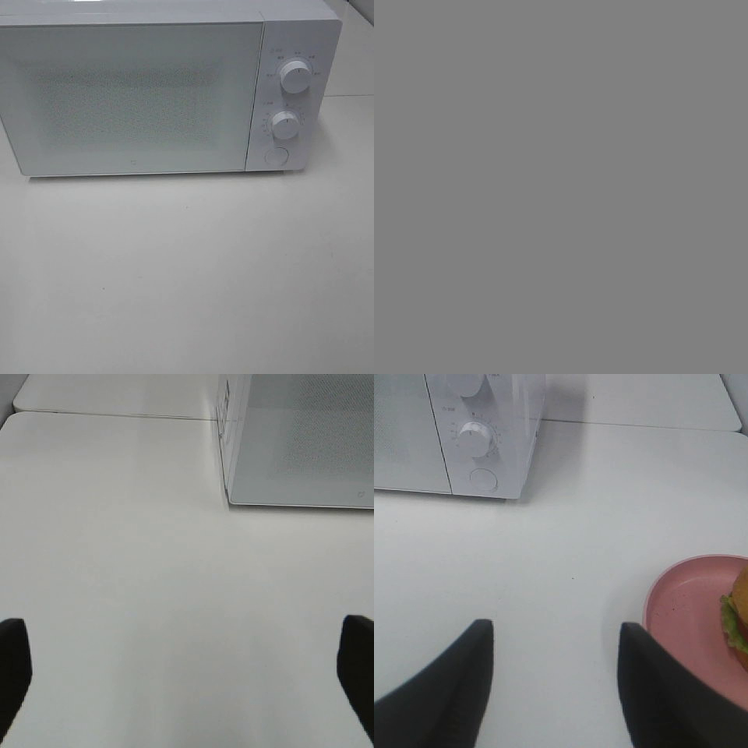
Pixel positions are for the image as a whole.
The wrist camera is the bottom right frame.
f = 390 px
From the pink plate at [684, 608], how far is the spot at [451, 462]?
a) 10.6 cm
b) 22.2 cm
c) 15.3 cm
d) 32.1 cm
d
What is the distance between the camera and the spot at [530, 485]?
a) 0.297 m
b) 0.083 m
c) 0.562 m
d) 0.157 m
c
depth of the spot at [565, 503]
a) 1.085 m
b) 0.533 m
b
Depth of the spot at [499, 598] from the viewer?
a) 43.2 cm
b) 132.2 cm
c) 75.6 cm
a
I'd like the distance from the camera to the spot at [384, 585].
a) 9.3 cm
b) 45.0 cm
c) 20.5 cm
b
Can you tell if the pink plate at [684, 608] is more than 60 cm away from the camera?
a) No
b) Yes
a
